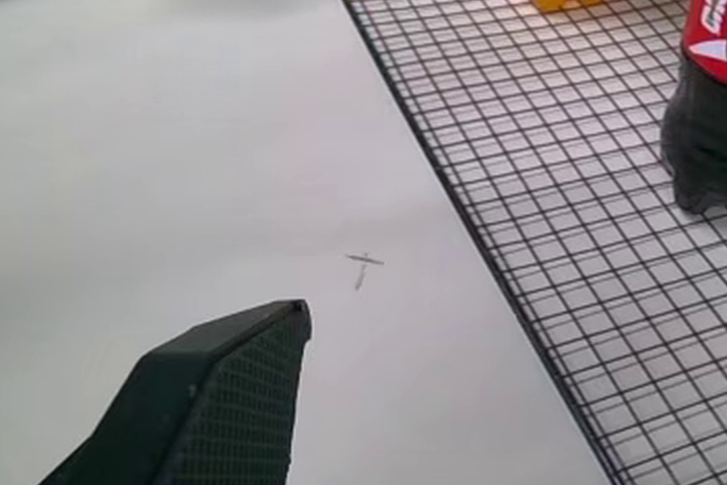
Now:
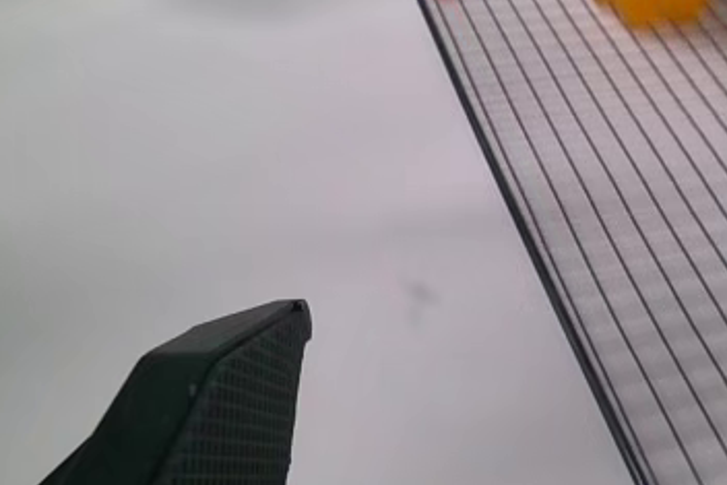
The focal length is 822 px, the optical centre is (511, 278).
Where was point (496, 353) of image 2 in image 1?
[440, 311]
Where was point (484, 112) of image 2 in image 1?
[412, 97]
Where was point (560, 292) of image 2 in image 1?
[494, 252]
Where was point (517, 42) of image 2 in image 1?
[438, 31]
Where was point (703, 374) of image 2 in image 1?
[627, 313]
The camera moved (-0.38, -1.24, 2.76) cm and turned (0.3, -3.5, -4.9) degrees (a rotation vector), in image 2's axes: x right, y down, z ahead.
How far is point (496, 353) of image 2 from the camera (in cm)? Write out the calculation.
Same point in image 1: (440, 311)
Lens distortion: small
Without the rotation = (440, 311) rotated by (-0.3, 3.5, 4.9) degrees = (488, 311)
Shift in y = 311 - 353 = -42 px
Pixels from centre = 311 - 278 = 33 px
Depth = (focal length * move down - pixels from centre * move ahead) / shift = (822 * (-1.24) - 33 * 2.76) / (-42) = (-1019.28 - 91.08) / (-42) = -1110.36 / (-42) = 26.4 cm
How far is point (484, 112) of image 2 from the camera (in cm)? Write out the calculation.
Same point in image 1: (412, 97)
Lens distortion: small
Without the rotation = (412, 97) rotated by (-0.3, 3.5, 4.9) degrees = (478, 97)
Shift in y = 97 - 112 = -15 px
Pixels from centre = 97 - 278 = -181 px
Depth = (focal length * move down - pixels from centre * move ahead) / shift = (822 * (-1.24) - (-181) * 2.76) / (-15) = (-1019.28 - (-499.56)) / (-15) = -519.72 / (-15) = 34.6 cm
